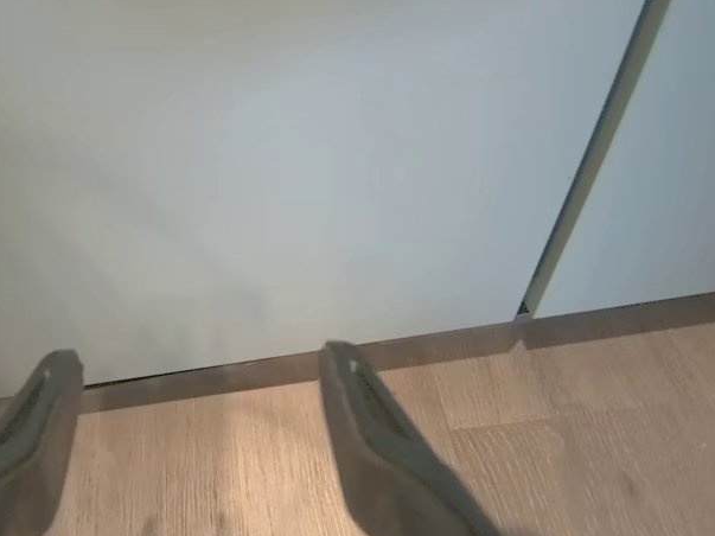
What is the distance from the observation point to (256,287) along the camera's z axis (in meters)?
0.34

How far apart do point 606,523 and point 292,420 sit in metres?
0.23

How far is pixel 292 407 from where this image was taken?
477mm

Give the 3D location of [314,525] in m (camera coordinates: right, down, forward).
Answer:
(-0.030, 0.190, 0.420)

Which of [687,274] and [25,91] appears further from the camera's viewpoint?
[687,274]

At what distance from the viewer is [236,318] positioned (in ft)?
1.17

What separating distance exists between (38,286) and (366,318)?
0.21m

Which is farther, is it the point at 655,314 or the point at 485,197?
the point at 655,314

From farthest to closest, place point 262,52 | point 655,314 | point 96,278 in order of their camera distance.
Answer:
point 655,314
point 96,278
point 262,52

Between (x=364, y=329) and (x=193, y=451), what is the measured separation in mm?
177

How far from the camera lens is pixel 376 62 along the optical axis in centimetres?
24.5

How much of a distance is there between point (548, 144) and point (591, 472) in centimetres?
27.3

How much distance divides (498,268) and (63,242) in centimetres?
25.8

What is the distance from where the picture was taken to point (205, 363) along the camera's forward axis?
39.2 cm

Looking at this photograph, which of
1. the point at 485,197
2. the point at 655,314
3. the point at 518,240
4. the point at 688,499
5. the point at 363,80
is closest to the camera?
the point at 363,80

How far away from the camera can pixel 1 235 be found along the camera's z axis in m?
0.26

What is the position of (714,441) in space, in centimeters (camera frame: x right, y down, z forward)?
(25.7, 12.9, 48.9)

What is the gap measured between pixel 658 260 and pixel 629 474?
16.3cm

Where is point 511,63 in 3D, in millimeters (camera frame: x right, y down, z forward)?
(62, -85, 267)

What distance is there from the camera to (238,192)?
27.8 centimetres

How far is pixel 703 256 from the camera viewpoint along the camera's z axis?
0.42m

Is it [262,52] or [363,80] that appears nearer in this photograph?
[262,52]

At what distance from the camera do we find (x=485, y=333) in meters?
0.54
